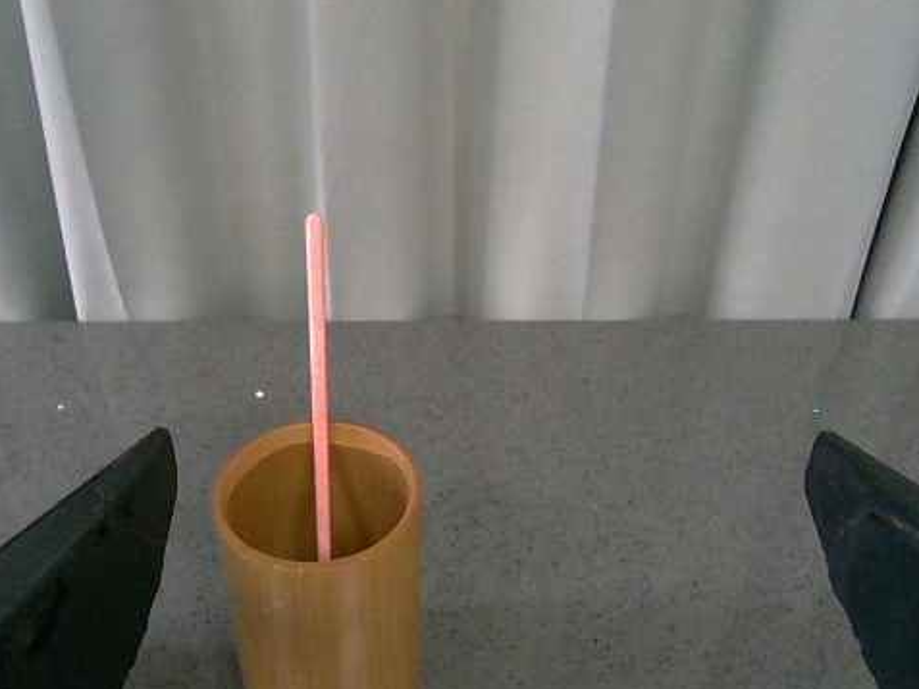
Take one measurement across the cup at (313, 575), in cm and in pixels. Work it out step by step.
Actual size ≈ 7.3 cm
Endpoints: (226, 575), (419, 575)
Size in the image = 419 − 226 = 193 px
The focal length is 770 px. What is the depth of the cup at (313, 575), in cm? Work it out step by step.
Depth = focal length × actual size ÷ size in the image = 770 × 7.3 ÷ 193 = 29.1 cm
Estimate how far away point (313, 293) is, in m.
0.324
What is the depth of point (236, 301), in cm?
66.6
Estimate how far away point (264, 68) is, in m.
0.561
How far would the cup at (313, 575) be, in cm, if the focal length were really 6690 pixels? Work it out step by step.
Depth = focal length × actual size ÷ size in the image = 6690 × 7.3 ÷ 193 = 253.0 cm
